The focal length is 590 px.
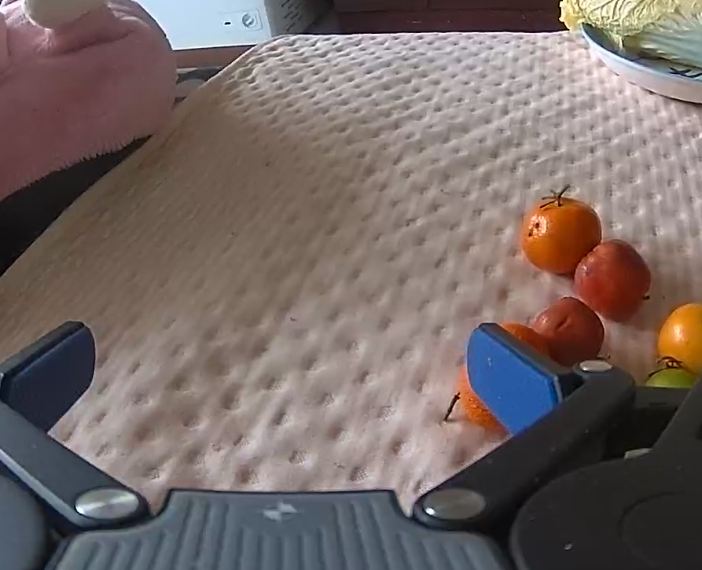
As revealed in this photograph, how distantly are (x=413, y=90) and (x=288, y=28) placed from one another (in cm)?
153.4

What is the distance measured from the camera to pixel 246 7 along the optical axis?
1655mm

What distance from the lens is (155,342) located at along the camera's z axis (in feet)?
0.903

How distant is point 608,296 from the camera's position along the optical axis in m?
0.238

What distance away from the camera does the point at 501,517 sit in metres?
0.065

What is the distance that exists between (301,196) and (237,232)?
46mm

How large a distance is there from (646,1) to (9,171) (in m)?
0.485

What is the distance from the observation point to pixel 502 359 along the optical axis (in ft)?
0.433

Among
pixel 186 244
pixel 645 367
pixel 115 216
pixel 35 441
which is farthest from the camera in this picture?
pixel 115 216

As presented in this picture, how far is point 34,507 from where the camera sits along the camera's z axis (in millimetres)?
58

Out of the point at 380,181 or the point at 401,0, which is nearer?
the point at 380,181

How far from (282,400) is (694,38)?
39.7cm

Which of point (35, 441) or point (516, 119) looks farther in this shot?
point (516, 119)

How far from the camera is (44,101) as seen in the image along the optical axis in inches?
13.49

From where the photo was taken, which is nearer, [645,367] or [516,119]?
[645,367]

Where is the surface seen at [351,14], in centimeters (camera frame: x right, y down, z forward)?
(1.7, -90.0, 182.1)

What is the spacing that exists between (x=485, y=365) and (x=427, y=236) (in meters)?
0.178

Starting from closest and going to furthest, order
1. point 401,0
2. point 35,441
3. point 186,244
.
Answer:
point 35,441, point 186,244, point 401,0

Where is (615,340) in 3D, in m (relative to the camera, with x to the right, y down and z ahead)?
(0.117, 0.028, 0.241)

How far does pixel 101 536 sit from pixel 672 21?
476mm

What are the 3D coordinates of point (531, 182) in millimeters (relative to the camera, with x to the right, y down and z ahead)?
(109, -58, 337)

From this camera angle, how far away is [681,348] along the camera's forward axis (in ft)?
0.674

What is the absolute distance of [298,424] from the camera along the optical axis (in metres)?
0.235
